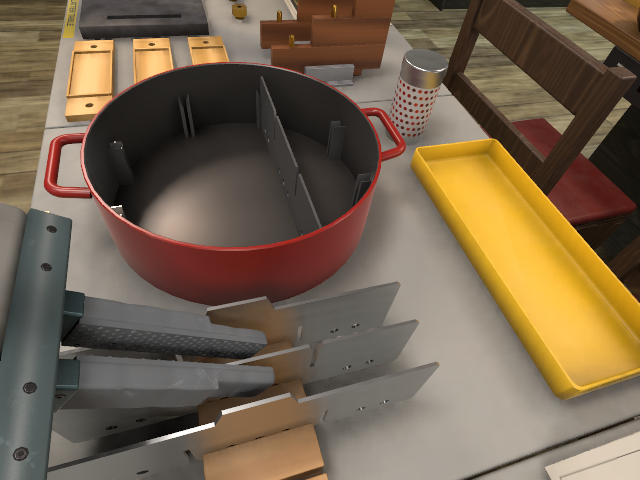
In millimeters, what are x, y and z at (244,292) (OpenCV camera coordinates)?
(-68, 47, 364)

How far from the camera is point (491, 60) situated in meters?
2.427

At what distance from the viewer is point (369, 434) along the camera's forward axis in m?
0.325

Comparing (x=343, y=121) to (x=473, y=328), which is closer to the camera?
(x=473, y=328)

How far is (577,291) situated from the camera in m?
0.433

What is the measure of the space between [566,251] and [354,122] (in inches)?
11.26

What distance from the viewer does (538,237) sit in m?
0.477

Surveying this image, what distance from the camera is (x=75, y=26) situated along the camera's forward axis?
68.2 cm

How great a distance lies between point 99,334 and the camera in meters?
0.209

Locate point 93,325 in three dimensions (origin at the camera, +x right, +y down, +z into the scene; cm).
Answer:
(-11.4, 4.3, 20.3)

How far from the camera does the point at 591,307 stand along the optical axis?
1.383 ft

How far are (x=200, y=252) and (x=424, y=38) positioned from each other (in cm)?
265.2

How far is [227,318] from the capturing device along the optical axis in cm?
28.4

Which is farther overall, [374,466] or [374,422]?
[374,422]

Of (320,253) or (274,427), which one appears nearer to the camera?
(274,427)

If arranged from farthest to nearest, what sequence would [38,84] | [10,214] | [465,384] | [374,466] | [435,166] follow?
[38,84] → [435,166] → [465,384] → [374,466] → [10,214]

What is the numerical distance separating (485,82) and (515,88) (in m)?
0.167

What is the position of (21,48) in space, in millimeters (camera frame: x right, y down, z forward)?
(-1474, -945, 1995)

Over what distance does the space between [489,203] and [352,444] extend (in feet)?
1.101

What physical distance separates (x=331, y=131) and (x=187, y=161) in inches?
7.10

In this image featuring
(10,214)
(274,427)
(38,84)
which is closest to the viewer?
(10,214)

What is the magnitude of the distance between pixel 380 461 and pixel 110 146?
15.70 inches

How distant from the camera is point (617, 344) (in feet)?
1.301
